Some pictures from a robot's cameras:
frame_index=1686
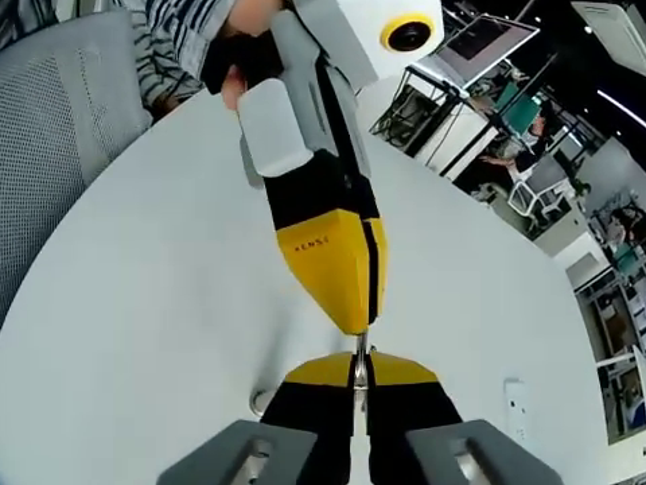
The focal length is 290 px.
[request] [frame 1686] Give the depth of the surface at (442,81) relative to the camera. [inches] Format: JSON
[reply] {"result_in": 19}
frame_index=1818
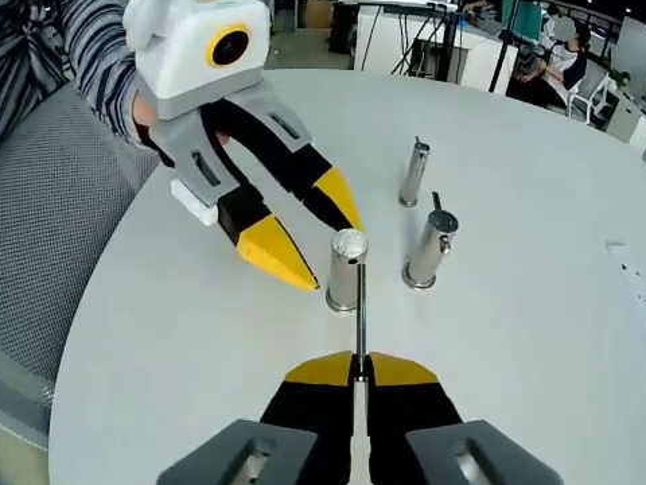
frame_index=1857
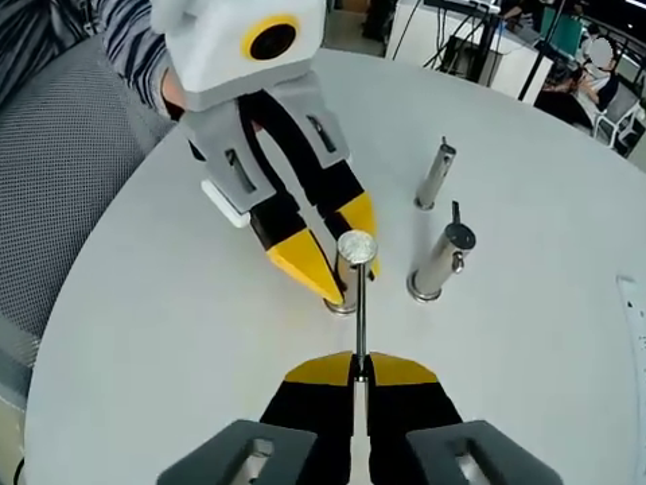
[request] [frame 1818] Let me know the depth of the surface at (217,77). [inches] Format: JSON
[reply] {"result_in": 5}
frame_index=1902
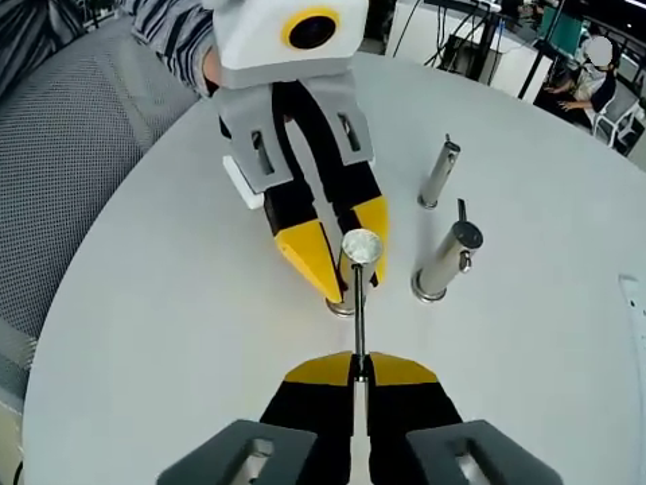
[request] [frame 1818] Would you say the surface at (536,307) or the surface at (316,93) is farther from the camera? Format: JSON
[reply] {"result": "surface at (316,93)"}
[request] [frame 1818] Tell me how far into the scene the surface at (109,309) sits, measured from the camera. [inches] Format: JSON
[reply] {"result_in": 7}
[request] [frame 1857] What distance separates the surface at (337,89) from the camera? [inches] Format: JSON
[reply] {"result_in": 14}
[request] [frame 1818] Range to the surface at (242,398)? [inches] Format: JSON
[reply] {"result_in": 6}
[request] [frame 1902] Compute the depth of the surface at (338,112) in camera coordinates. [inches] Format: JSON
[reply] {"result_in": 6}
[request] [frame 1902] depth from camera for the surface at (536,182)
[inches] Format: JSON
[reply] {"result_in": 11}
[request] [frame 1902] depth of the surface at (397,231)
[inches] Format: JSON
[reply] {"result_in": 9}
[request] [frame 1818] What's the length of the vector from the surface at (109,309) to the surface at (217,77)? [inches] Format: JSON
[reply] {"result_in": 8}
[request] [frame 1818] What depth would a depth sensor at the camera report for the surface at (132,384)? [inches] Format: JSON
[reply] {"result_in": 6}
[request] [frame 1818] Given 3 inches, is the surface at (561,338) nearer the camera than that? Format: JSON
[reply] {"result": false}
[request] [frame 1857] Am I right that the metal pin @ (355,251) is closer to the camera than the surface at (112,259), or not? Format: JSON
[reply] {"result": true}
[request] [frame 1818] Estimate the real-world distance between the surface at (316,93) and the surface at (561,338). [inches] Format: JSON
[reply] {"result_in": 18}
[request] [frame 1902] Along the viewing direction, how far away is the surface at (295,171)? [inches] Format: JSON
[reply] {"result_in": 5}
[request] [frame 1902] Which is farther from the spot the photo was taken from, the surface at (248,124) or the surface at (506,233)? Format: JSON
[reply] {"result": "surface at (506,233)"}
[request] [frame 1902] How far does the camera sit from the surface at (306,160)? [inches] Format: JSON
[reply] {"result_in": 10}
